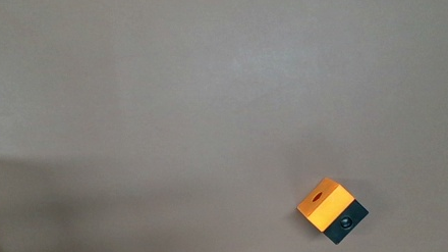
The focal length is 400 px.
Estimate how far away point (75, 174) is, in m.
0.665
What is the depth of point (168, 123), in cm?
65.0
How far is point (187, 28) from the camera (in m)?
0.625
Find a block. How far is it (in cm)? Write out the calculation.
Location: (330, 207)
Endpoints: (313, 190), (351, 229)
Apparent size = √((351 - 313)² + (229 - 190)²) = 54 px
Physical size ≈ 8.6 cm
Depth = focal length × physical size / apparent size = 400 × 8.6 / 54 = 63.7 cm
